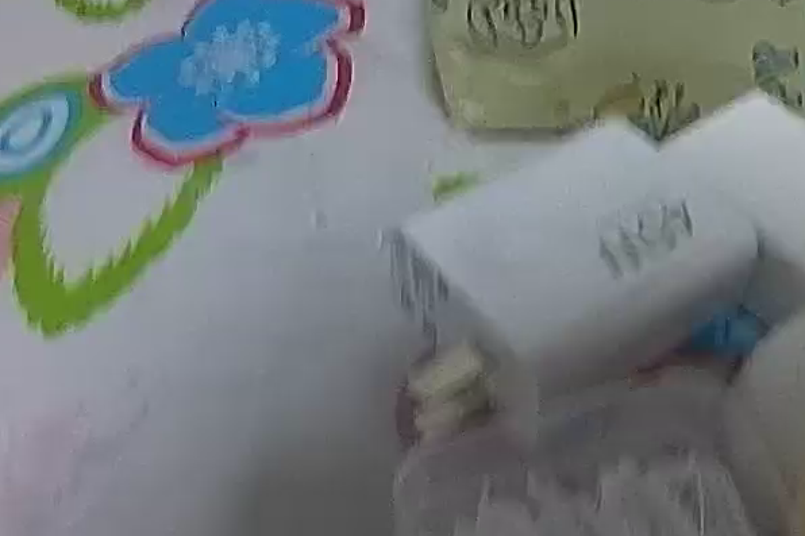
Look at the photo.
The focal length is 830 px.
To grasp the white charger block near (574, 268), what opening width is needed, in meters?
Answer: approximately 0.062 m
